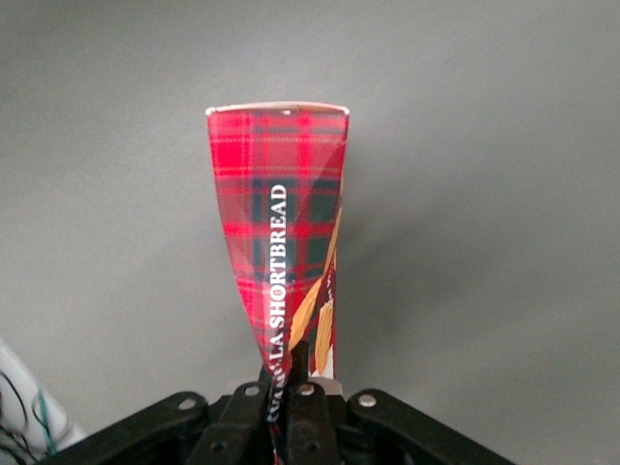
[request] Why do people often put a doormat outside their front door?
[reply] It lets people wipe dirt and water off their shoes before going inside.
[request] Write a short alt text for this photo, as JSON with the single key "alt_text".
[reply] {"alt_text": "A tartan shortbread box held in a black gripper against a plain grey background"}
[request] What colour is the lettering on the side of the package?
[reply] White
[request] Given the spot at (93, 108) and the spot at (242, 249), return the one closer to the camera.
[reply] The spot at (242, 249).
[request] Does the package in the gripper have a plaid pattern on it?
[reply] Yes, the package has a plaid pattern.
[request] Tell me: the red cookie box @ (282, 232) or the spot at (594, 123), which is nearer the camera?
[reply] The red cookie box @ (282, 232).
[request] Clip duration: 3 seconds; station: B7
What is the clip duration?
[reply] 3 seconds
